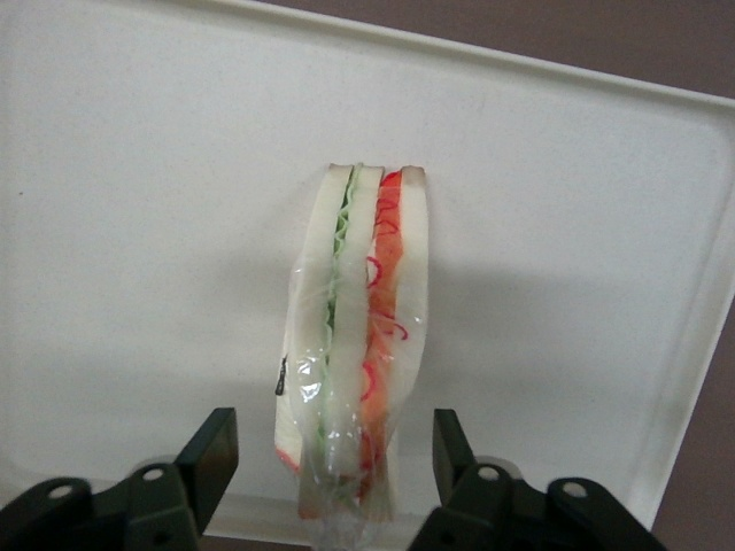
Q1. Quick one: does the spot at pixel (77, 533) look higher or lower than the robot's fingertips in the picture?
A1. lower

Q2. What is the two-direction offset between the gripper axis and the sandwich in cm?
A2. right 0.7cm; up 3.2cm

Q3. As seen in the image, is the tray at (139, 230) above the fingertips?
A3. yes

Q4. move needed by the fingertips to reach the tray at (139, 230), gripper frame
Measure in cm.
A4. left 9.9cm; up 6.8cm; forward 6.4cm

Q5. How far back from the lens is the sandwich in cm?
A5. about 15.1cm

